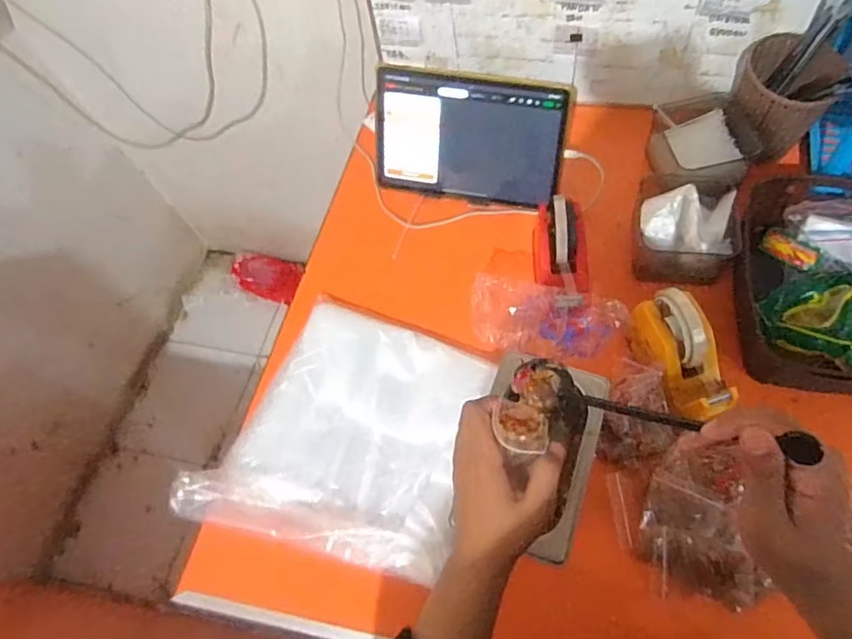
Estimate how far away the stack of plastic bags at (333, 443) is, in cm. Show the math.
Opposite edges: (176, 477), (448, 554)
Actual size ~ 31.8 cm
Apparent size = sqrt((448 - 176)**2 + (554 - 477)**2) = 283 px
Focal length ~ 580 px
Distance = focal length * actual size / apparent size = 580 * 31.8 / 283 = 65.2 cm
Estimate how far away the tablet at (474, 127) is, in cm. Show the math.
Opposite edges: (375, 125), (563, 149)
Actual size ~ 25.3 cm
Apparent size = sqrt((563 - 375)**2 + (149 - 125)**2) = 190 px
Distance = focal length * actual size / apparent size = 580 * 25.3 / 190 = 77.2 cm
